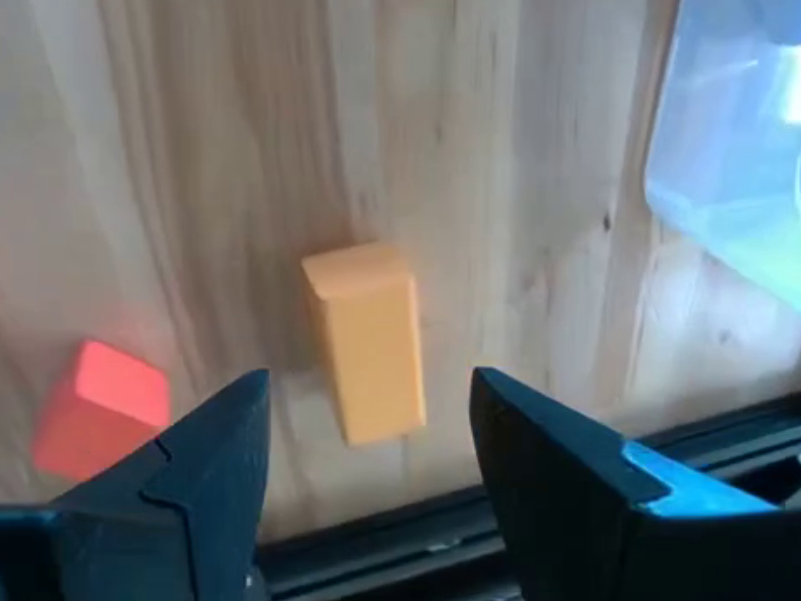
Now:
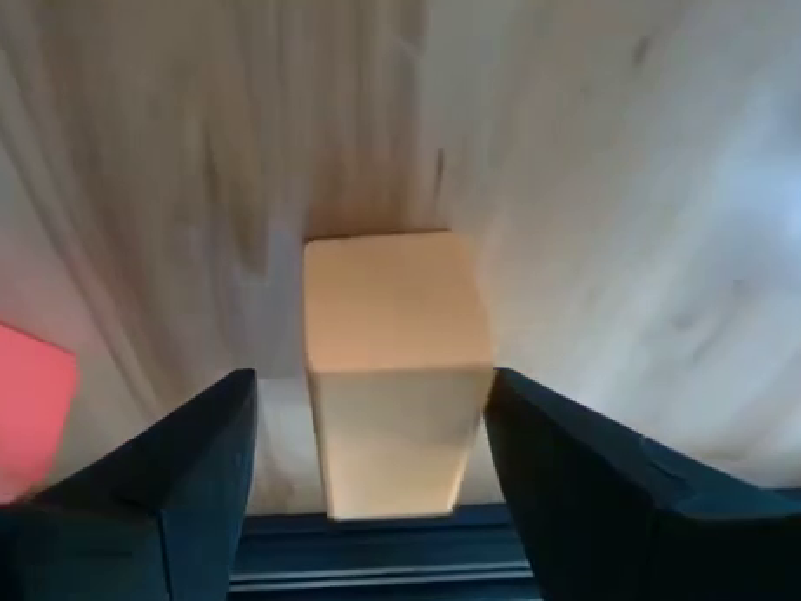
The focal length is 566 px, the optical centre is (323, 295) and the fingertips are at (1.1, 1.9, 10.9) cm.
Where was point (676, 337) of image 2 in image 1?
[528, 295]
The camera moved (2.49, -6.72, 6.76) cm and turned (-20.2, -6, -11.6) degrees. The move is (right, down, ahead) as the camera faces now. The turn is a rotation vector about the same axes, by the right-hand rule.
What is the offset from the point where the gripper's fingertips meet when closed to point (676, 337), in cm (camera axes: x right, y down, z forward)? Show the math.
Same point in image 1: (528, 295)
Lens distortion: small
Corrected for the turn = (528, 295) rotated by (20.2, 6, 11.6) degrees = (628, 137)
Shift in y = 137 − 337 = -200 px
Pixels from centre = 137 − 295 = -158 px
Depth = (focal length × move down − pixels from centre × move ahead) ÷ shift = (566 × (-6.72) − (-158) × 6.76) ÷ (-200) = (-3803.52 − (-1068.08)) ÷ (-200) = -2735.44 ÷ (-200) = 13.7 cm
Right of the camera = (x − centre x) × depth ÷ focal length = (676 − 323) × 13.7 ÷ 566 = 8.5 cm
Down from the camera = (y − centre y) × depth ÷ focal length = (337 − 295) × 13.7 ÷ 566 = 1.0 cm
Offset = (right, down, depth) − fingertips = (8.5, 1.0, 13.7) − (1.1, 1.9, 10.9) = (7.4, -0.9, 2.8) cm
Would closing now pinch that exact spot? no
